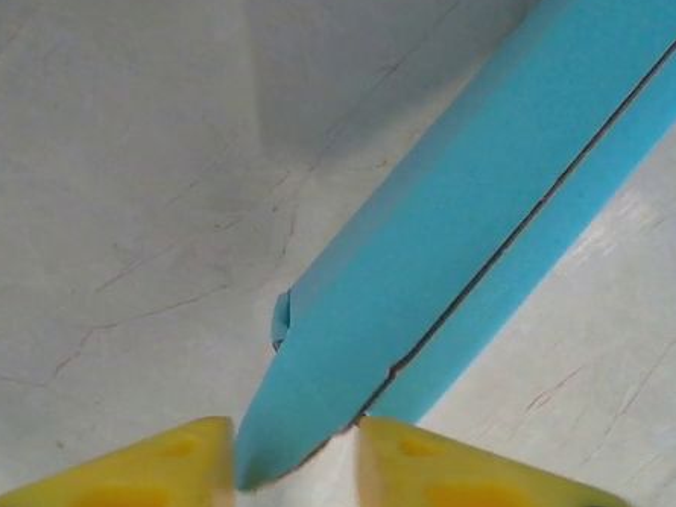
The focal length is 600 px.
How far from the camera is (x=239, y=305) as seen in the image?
25.4 cm

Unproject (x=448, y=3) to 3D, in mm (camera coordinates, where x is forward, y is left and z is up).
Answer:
(242, -45, 102)

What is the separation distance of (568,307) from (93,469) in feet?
0.798

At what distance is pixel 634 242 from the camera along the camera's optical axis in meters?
0.274

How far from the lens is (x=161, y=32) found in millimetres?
228

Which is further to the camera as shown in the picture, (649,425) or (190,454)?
(649,425)

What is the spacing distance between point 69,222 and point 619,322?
245mm

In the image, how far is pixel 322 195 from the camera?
0.250 metres

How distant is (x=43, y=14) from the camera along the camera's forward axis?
0.220 m

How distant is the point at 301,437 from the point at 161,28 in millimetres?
190

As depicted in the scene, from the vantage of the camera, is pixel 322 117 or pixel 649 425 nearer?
pixel 322 117

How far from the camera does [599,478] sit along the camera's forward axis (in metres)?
0.296

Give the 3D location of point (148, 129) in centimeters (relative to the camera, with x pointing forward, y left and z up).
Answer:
(23.4, 7.7, 5.0)

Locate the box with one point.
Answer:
(497,208)

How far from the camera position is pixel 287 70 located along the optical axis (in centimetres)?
23.8

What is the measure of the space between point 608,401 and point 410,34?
190 millimetres

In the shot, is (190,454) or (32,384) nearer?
(190,454)

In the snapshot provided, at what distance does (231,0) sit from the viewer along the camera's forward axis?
0.229m
